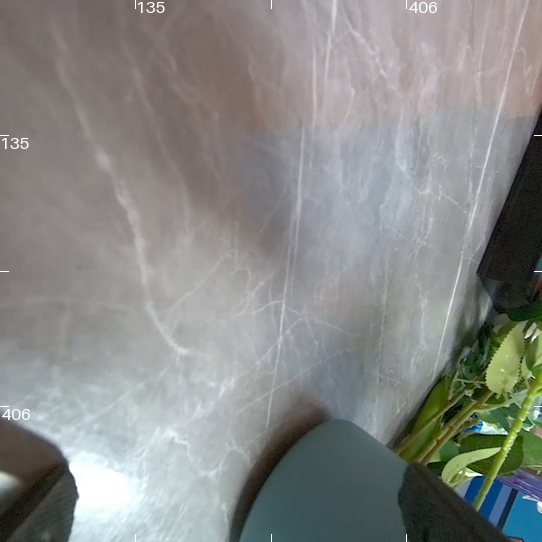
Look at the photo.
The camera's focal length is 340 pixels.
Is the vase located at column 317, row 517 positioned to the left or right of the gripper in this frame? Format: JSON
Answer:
{"value": "right"}
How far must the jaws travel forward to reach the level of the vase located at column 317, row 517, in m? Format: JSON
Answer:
{"value_m": 0.023}
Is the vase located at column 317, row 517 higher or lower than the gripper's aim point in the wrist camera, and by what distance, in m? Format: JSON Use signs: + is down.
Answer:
{"down_m": 0.054}
